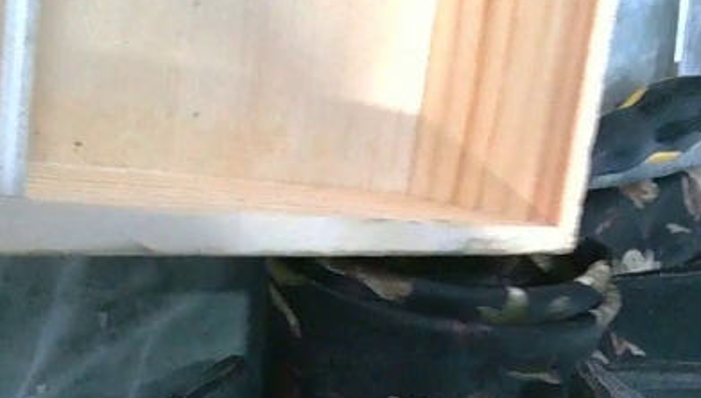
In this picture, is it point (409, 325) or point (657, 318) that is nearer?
point (409, 325)

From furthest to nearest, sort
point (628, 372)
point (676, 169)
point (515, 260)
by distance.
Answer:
point (676, 169), point (628, 372), point (515, 260)

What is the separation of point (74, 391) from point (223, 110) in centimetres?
6.0

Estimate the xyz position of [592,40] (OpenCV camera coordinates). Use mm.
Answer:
(50, -32, 157)

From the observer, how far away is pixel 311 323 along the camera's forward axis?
0.139 metres

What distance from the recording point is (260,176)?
16.3cm

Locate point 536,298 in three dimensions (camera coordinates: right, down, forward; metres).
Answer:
(0.035, 0.018, 0.140)

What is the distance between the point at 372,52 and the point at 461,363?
7.7 centimetres

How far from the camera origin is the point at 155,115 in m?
0.147

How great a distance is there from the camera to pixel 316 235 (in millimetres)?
116

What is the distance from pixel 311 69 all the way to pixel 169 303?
0.056m

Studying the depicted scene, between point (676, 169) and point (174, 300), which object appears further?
point (676, 169)

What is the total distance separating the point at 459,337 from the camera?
0.439ft

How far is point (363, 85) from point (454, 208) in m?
0.035

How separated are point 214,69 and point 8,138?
0.070 m

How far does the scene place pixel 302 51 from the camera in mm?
166

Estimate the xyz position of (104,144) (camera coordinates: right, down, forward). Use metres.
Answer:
(-0.042, -0.009, 0.141)

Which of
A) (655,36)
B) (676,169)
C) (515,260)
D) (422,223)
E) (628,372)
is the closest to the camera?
(422,223)

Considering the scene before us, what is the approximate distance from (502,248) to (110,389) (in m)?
0.080

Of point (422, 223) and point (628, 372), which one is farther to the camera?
point (628, 372)

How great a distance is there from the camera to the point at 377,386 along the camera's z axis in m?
0.136

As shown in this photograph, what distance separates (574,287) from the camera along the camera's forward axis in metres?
0.145

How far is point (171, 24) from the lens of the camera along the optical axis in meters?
0.147
